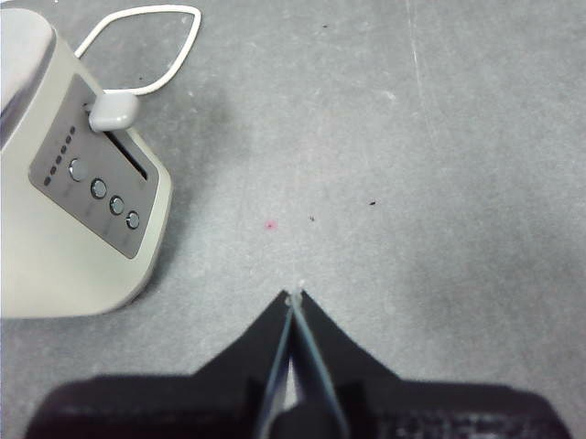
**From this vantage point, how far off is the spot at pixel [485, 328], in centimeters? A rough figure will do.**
28

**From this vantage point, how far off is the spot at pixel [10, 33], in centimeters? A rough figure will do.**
24

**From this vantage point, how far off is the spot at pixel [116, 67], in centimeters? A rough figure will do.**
51

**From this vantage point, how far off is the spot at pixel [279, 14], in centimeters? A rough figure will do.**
50

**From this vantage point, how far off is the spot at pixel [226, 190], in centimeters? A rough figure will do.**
38

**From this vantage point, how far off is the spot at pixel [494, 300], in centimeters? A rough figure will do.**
29

